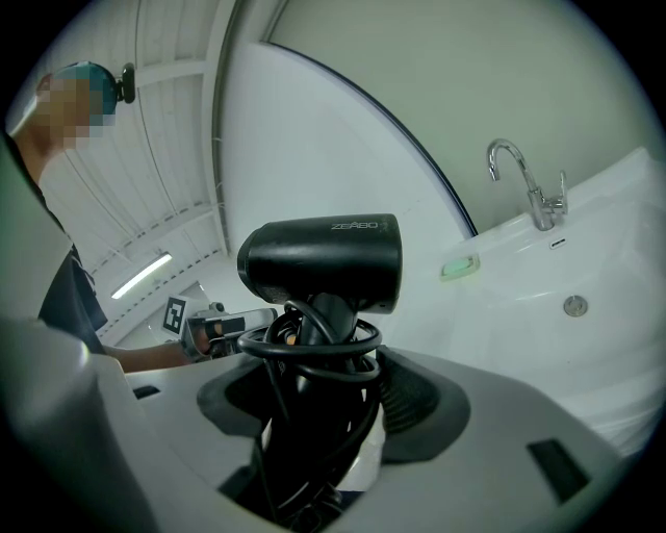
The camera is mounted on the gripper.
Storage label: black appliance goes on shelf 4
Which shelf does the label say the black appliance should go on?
The label says it should go on shelf 4.

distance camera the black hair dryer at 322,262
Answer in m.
0.102

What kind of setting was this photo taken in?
It was taken indoors at a washbasin area, with a white ceiling overhead.

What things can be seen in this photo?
Hair dryer with cord, sink, faucet, green soap, person, ceiling light

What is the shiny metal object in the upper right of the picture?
It is a chrome faucet.

